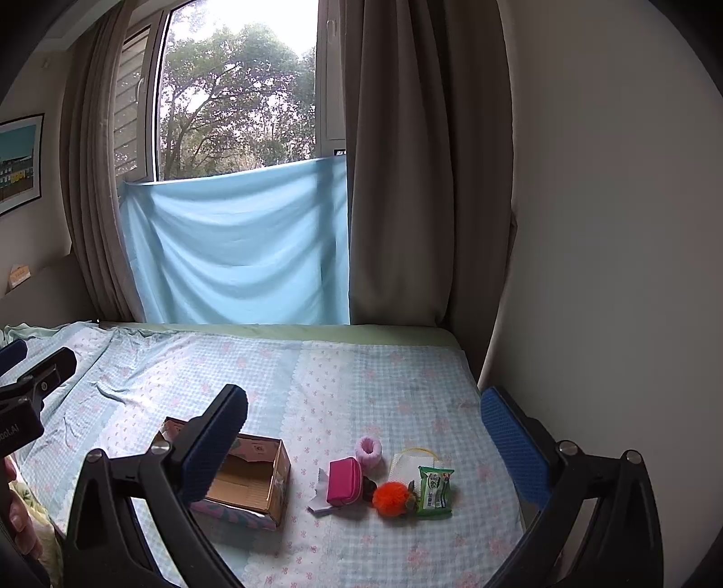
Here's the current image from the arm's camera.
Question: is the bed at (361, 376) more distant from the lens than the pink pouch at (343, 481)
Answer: yes

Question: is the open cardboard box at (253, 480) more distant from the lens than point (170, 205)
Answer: no

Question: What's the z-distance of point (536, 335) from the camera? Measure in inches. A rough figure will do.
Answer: Approximately 27 inches.

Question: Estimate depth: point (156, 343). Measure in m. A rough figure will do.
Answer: The depth is 0.91 meters.

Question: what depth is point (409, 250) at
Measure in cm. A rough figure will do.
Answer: About 89 centimeters from the camera.

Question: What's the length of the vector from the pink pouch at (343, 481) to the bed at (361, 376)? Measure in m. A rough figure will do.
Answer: They're about 0.37 meters apart.

